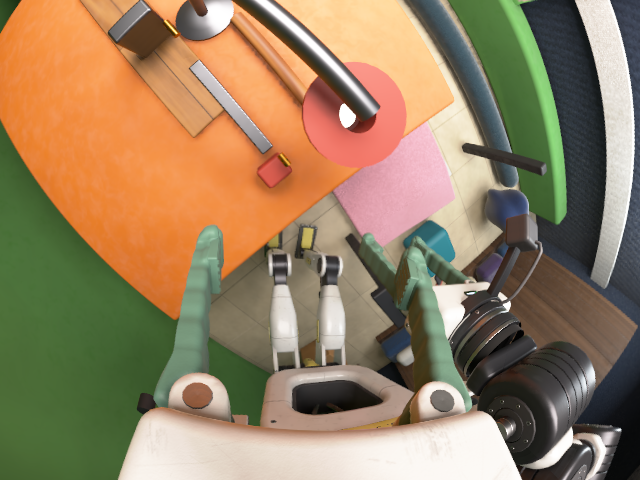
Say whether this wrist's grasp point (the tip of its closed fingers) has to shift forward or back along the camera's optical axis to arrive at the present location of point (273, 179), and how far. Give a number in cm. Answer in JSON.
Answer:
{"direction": "forward", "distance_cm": 38.2}

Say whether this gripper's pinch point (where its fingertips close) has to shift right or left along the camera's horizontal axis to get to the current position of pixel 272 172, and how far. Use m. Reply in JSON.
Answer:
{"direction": "left", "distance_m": 0.102}

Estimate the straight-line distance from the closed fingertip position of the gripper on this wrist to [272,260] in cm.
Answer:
80.6

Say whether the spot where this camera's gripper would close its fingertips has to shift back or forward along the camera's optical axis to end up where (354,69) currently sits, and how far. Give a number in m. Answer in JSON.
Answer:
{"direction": "forward", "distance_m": 0.139}

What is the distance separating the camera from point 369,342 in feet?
6.926

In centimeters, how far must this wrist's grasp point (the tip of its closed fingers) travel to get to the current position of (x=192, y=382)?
12.5

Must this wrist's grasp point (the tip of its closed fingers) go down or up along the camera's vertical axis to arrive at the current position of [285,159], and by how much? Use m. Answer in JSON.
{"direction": "up", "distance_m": 0.176}

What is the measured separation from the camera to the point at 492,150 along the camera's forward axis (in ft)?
4.015

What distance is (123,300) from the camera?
119.3cm

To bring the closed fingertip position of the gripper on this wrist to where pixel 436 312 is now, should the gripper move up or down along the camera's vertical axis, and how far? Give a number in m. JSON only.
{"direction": "down", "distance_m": 0.025}

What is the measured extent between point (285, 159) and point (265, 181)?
0.285 feet

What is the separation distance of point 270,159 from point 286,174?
0.167 ft

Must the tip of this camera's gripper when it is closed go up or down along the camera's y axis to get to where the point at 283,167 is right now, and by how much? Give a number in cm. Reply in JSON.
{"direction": "up", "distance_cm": 17.5}

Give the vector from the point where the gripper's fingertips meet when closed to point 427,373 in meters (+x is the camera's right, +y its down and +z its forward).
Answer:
(0.047, 0.042, -0.092)

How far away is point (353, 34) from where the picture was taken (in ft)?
1.642

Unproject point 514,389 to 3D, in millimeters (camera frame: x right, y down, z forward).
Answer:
(116, 90, 101)

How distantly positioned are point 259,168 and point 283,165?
0.186ft

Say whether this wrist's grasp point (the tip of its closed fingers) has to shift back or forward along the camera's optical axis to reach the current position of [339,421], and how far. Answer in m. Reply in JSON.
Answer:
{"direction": "forward", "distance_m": 0.263}

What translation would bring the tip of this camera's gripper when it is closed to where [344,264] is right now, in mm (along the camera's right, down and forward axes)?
(168, 152, 1500)

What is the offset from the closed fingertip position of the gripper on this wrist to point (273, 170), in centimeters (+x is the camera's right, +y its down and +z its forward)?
(-10.0, -16.8, 37.3)
